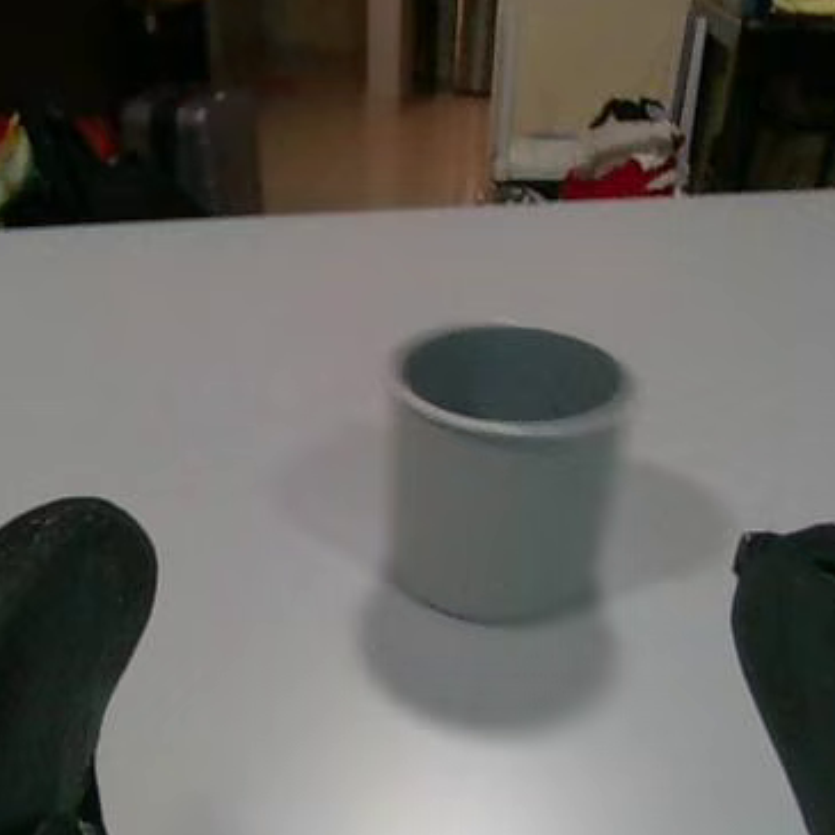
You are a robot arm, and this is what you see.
- estimated width of the cup (cm): 7
- range to the cup (cm): 28
- the cup major axis length (cm): 10
